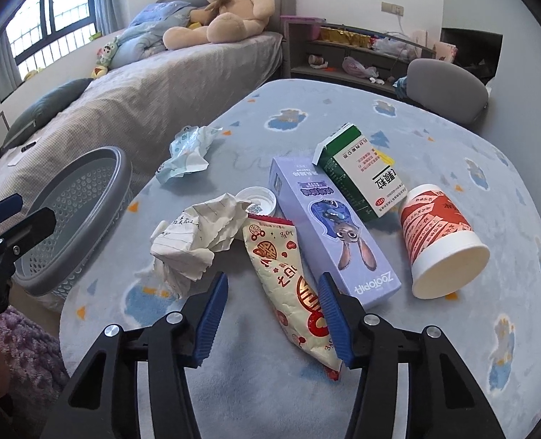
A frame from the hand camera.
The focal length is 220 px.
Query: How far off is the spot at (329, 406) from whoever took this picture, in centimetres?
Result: 10.3 centimetres
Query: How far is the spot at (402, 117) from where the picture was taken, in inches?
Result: 13.8 inches
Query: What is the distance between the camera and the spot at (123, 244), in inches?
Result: 7.5 inches
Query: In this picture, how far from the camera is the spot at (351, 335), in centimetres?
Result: 7.0 centimetres
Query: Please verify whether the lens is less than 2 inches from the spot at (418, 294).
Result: no
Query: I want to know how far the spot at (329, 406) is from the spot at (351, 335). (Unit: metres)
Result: 0.089 metres
